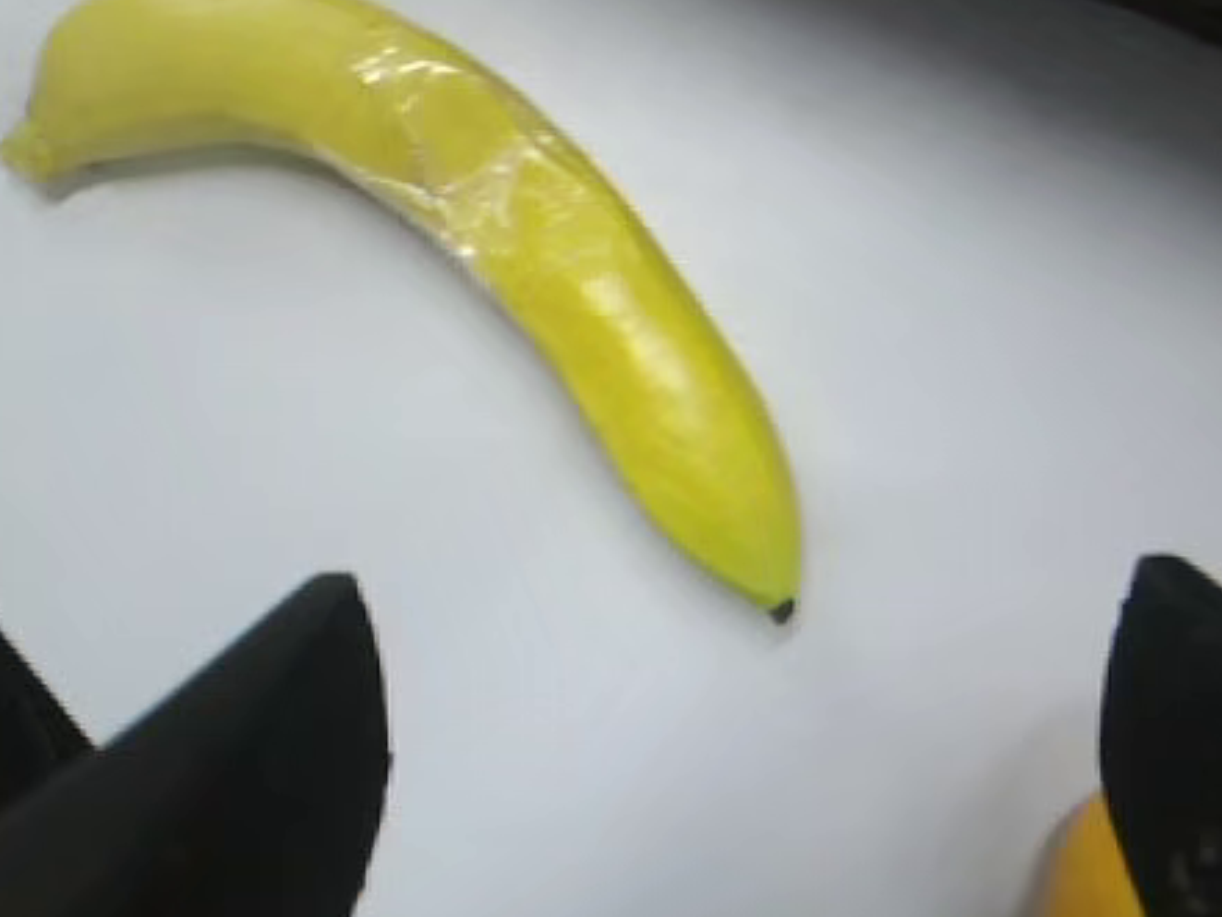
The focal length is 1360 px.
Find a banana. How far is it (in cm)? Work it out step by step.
Location: (192, 59)
Endpoints: (69, 12), (772, 424)
Apparent size = sqrt((772 - 69)^2 + (424 - 12)^2) = 815 px
True size: about 15.4 cm
Distance from the camera = focal length * true size / apparent size = 1360 * 15.4 / 815 = 25.7 cm
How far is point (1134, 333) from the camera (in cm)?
27.3
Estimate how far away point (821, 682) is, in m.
0.266
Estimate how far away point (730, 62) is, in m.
0.280
